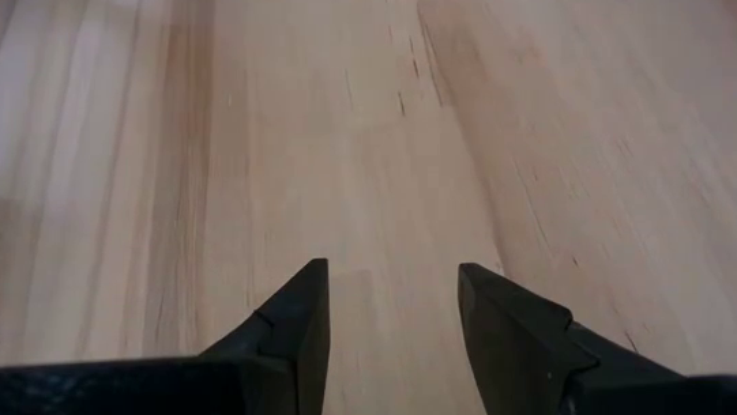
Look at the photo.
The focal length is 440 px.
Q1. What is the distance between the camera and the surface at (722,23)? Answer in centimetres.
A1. About 18.3 cm

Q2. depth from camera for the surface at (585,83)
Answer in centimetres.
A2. About 18.3 cm

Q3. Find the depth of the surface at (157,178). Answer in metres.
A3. About 0.206 m

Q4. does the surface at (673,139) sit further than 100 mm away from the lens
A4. Yes

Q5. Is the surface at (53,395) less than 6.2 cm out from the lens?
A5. Yes

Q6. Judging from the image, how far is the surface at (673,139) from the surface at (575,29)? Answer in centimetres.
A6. About 6.8 cm

